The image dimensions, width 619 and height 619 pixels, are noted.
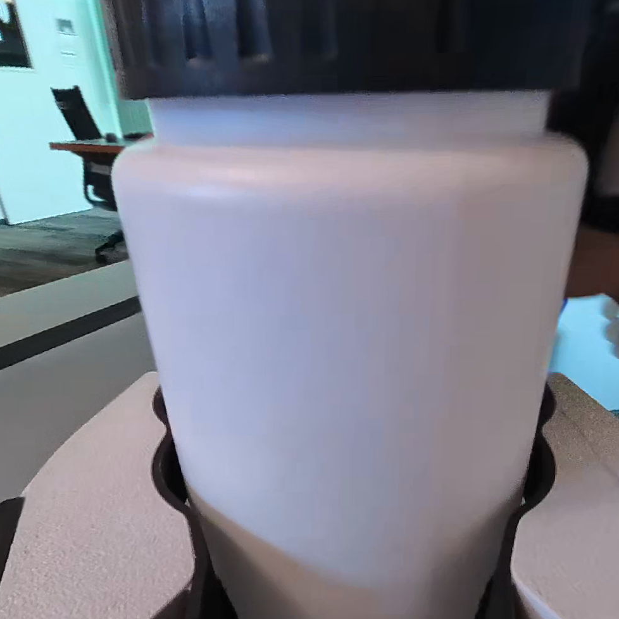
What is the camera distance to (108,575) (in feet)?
0.23

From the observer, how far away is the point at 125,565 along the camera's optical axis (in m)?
0.07

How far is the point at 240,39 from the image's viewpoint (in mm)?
56

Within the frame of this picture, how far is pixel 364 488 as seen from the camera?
2.68 inches

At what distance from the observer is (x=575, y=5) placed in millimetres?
60

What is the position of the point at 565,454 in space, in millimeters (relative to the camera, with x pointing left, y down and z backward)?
(-48, 27, -86)

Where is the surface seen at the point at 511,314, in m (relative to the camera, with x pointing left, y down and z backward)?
(-0.026, 0.001, -0.063)

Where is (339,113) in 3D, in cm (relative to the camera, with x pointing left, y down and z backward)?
(-0.4, -1.9, -5.8)

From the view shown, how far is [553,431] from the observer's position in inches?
3.66

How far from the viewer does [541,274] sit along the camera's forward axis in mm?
65

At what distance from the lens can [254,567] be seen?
3.14 inches

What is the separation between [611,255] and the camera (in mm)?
146
